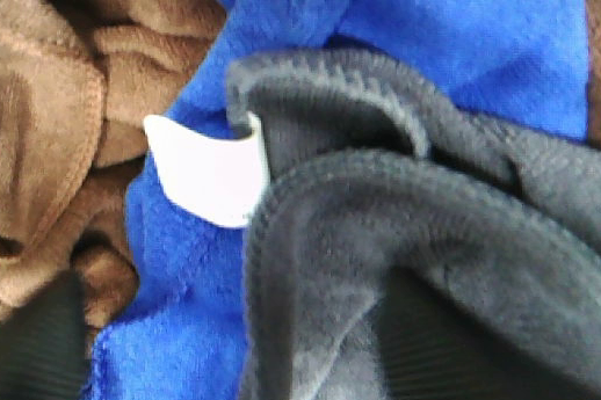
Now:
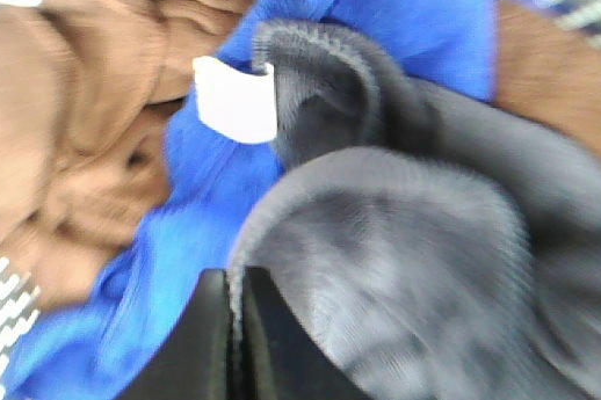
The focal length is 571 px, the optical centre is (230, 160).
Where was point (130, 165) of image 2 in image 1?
[77, 255]
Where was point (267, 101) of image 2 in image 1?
[254, 169]
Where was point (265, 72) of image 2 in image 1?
[247, 128]
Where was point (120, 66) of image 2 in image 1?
[47, 125]
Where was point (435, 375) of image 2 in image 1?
out of view
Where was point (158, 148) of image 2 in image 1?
[117, 227]
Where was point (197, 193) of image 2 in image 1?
[171, 292]
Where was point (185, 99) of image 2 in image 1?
[143, 160]
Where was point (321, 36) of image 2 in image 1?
[332, 72]
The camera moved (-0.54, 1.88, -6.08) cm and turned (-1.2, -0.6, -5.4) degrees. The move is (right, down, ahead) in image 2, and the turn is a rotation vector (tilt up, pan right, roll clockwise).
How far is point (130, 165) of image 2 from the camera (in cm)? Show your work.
Same point in image 1: (77, 255)
Lens distortion: small
With the camera's turn undone = (77, 255) rotated by (1.2, 0.6, 5.4) degrees = (76, 228)
Parallax in y = 228 - 165 = 63 px
Pixels from centre = 228 - 160 = 68 px
Depth = (focal length × move down - pixels from centre × move ahead) / parallax = (571 × 1.88 - 68 × (-6.08)) / 63 = (1073.48 - (-413.44)) / 63 = 1486.92 / 63 = 23.6 cm
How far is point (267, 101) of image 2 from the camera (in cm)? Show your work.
Same point in image 1: (254, 169)
Lens distortion: small
With the camera's turn undone = (254, 169) rotated by (1.2, 0.6, 5.4) degrees = (260, 160)
Parallax in y = 160 - 101 = 59 px
Pixels from centre = 160 - 160 = 0 px
Depth = (focal length × move down - pixels from centre × move ahead) / parallax = (571 × 1.88 - 0 × (-6.08)) / 59 = (1073.48 - 0) / 59 = 1073.48 / 59 = 18.2 cm
